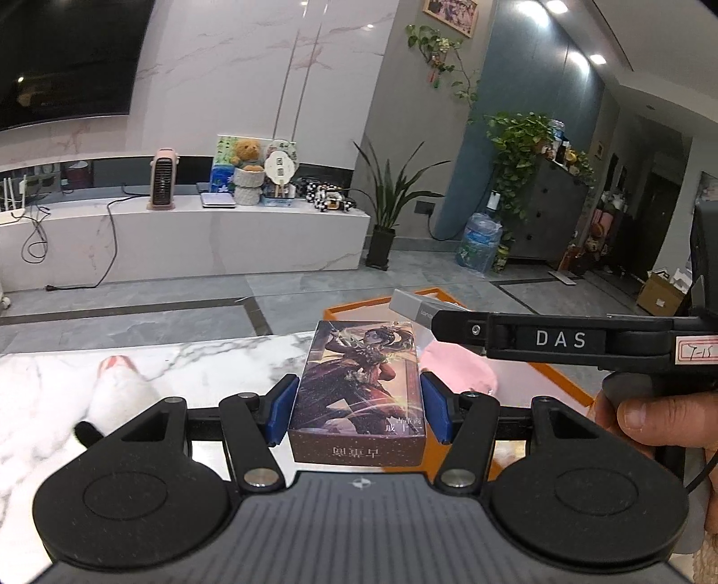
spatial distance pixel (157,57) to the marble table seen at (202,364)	1403 mm.
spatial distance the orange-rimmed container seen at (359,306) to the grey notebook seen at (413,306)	198 mm.
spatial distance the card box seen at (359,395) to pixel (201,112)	1548 mm.
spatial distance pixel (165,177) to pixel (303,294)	768 mm.
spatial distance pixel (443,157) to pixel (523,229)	889 mm.
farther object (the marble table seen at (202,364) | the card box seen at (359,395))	The marble table.
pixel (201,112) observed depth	1198 mm.
